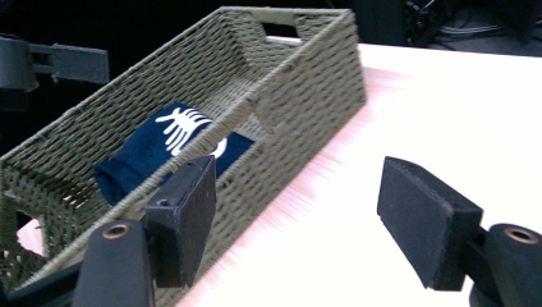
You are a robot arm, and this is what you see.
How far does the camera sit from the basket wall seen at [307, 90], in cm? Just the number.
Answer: 28.4
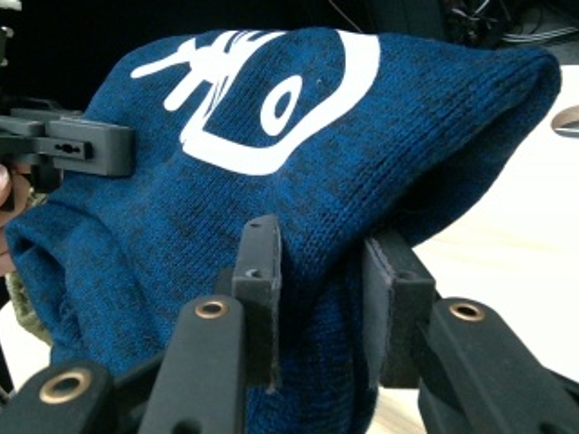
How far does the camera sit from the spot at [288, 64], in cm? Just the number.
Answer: 11.3
